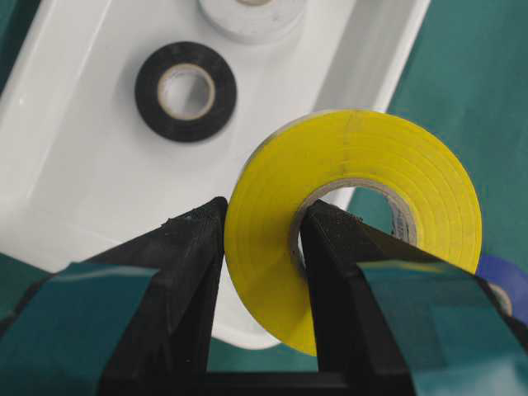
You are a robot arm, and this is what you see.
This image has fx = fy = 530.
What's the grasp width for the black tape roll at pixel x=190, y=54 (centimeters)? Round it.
approx. 7cm
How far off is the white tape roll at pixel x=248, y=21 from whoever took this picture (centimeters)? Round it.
approx. 35cm
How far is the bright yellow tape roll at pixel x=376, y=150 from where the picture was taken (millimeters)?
approx. 144mm
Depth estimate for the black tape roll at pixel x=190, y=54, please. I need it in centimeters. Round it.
approx. 35cm
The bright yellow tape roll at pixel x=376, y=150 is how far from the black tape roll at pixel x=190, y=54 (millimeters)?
approx. 231mm
